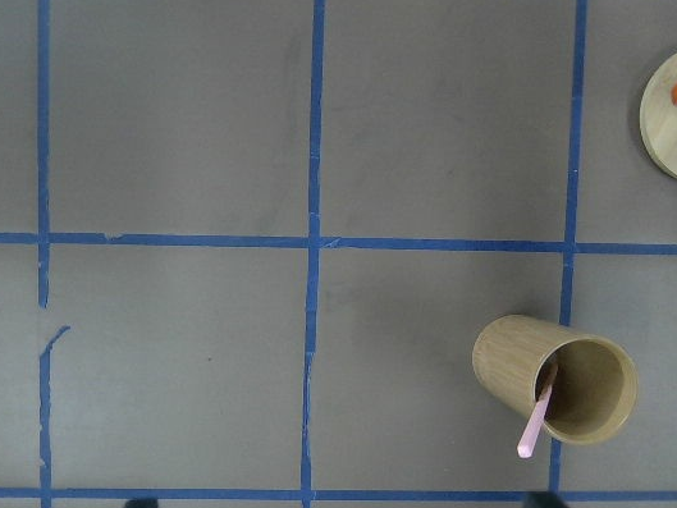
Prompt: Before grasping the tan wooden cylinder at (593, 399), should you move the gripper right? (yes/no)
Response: Yes

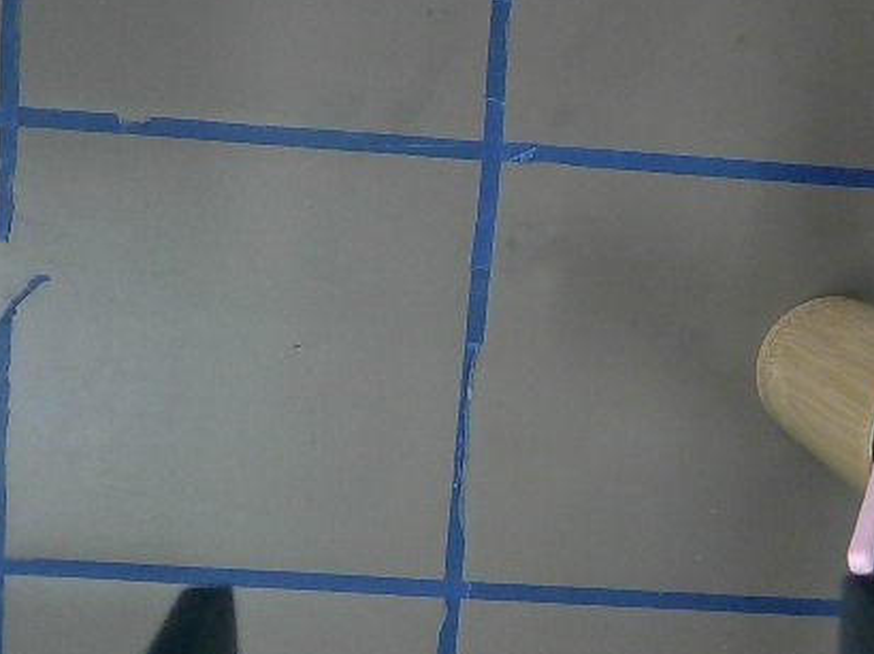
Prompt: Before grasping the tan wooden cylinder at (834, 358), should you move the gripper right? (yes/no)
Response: Yes

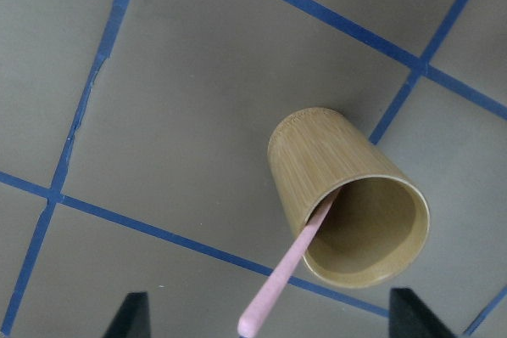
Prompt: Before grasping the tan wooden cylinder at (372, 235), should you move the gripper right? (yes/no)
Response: Yes

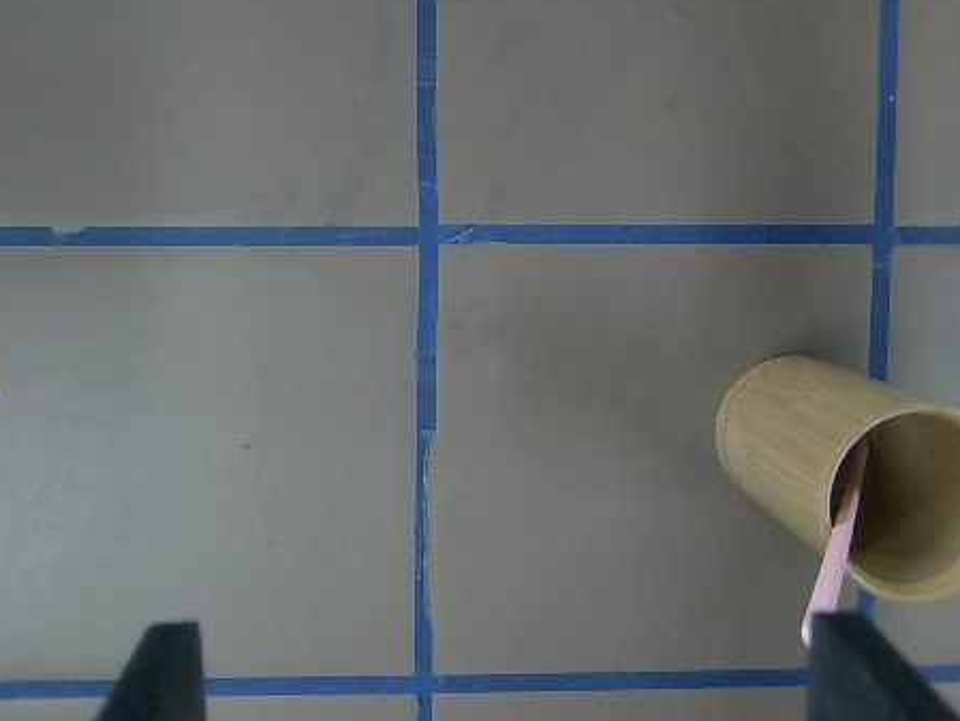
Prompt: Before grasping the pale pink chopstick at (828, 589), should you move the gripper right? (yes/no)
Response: Yes

